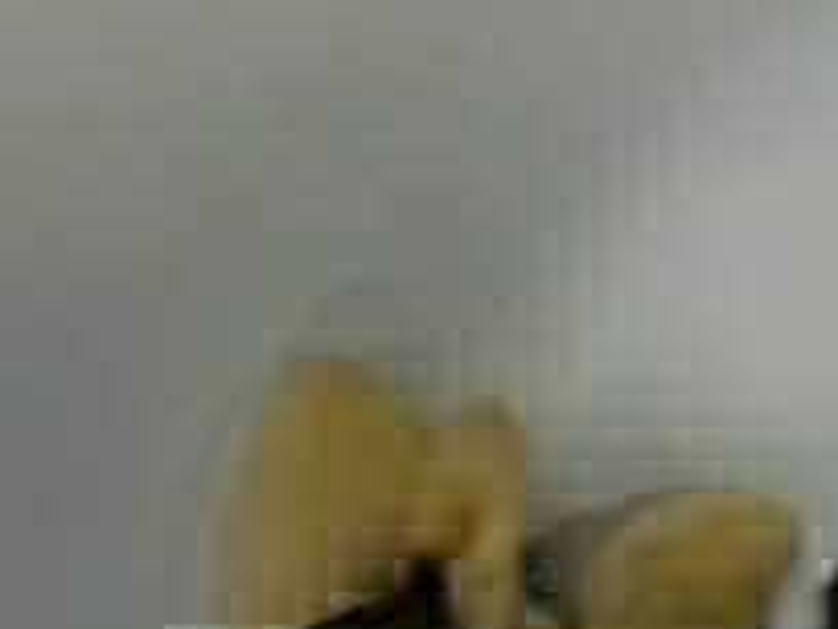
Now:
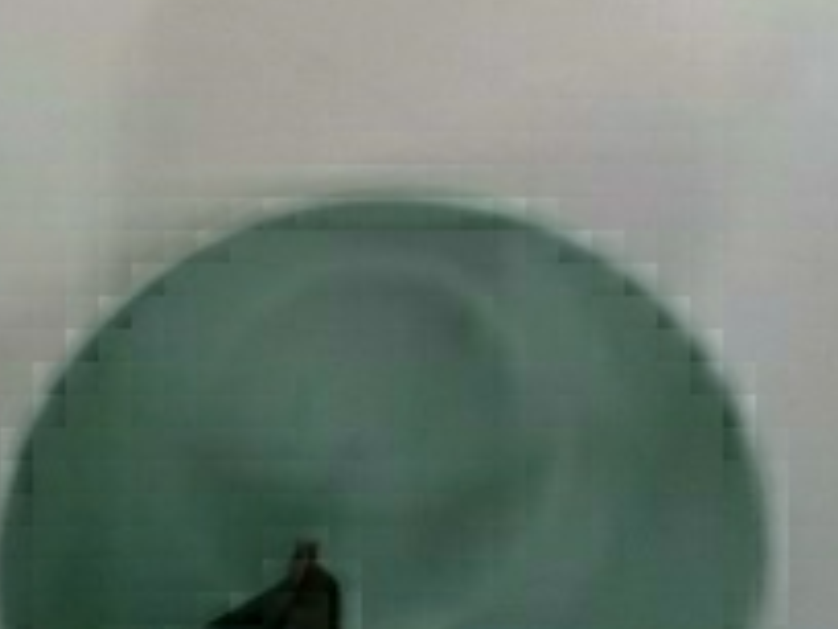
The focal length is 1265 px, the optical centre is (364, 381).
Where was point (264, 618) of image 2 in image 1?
on the gripper
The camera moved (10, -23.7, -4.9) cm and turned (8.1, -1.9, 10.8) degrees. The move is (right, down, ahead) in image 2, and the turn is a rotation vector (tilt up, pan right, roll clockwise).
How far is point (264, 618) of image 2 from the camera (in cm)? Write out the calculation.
Same point in image 1: it moves with the camera, so can't triangulate
Depth by eye ≈ 14.2 cm
